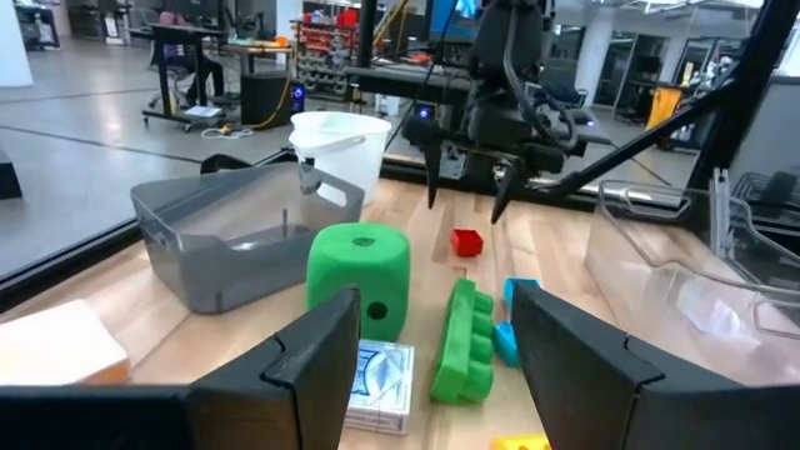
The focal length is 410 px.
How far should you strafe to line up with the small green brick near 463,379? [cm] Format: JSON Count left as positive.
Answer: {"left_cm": -2.9}
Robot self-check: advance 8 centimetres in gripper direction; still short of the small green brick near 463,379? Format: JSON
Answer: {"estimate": true}
